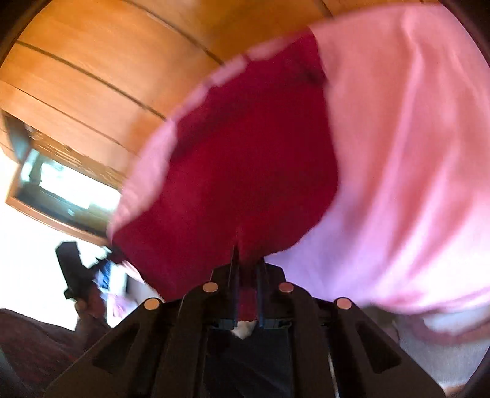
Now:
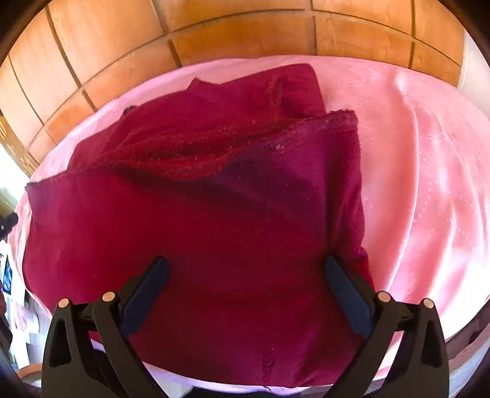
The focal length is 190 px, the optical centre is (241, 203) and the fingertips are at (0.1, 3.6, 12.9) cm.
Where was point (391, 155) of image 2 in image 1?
[386, 98]
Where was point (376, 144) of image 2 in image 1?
[373, 91]
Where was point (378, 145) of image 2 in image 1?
[374, 91]
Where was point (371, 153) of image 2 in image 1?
[367, 101]
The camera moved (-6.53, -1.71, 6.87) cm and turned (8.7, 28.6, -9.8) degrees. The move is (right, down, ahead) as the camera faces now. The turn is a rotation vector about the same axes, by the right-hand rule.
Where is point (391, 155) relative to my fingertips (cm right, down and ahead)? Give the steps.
Match in image 1: (386, 98)
Lens distortion: large, but it has little effect on this depth
Without the rotation = (386, 98) rotated by (-8.7, -28.6, 9.8) degrees = (276, 162)
Disparity in x = 276 − 391 = -115 px
Pixels from centre = 276 − 241 = 35 px
Depth = (focal length × move right − pixels from centre × move ahead) ÷ disparity = (190 × (-6.53) − 35 × 6.87) ÷ (-115) = (-1240.7 − 240.45) ÷ (-115) = -1481.15 ÷ (-115) = 12.9 cm
Right of the camera ≈ 13.7 cm
Down from the camera ≈ -4.4 cm
From the fingertips = (right, down, depth) − fingertips = (13.7, -4.4, 12.9) − (0.1, 3.6, 12.9) = (13.6, -8.0, 0.0) cm
Would closing now pinch that exact spot? no
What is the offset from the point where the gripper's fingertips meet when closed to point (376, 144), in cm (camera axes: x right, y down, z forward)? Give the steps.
Match in image 1: (373, 91)
Lens distortion: too large to triangulate
Estimated depth ≈ 15.0 cm
Right of the camera ≈ 13.7 cm
Down from the camera ≈ -6.0 cm
From the fingertips = (right, down, depth) − fingertips = (13.7, -6.0, 15.0) − (0.1, 3.6, 12.9) = (13.6, -9.6, 2.1) cm
Would closing now pinch that exact spot? no
